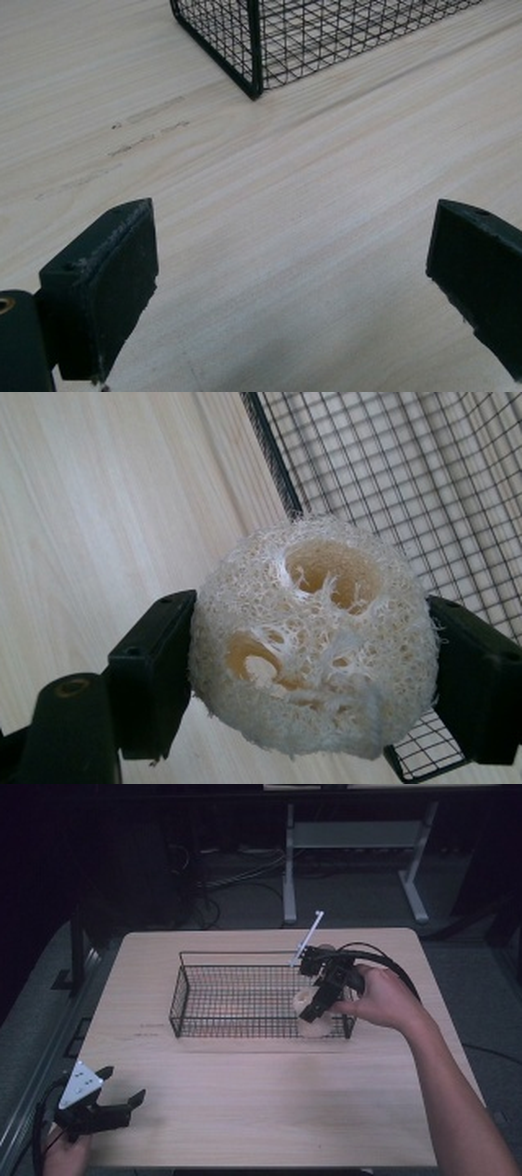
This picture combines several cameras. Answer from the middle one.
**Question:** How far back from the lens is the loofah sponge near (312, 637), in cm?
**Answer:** 7.7 centimeters

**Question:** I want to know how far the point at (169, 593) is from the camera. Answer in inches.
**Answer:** 10.1 inches

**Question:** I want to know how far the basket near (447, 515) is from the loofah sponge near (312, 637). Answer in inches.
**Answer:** 8.7 inches

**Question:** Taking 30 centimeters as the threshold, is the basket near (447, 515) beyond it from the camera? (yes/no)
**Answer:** no

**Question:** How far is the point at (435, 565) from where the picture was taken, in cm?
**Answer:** 24.8 centimeters

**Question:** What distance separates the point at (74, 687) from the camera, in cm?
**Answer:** 6.4 centimeters

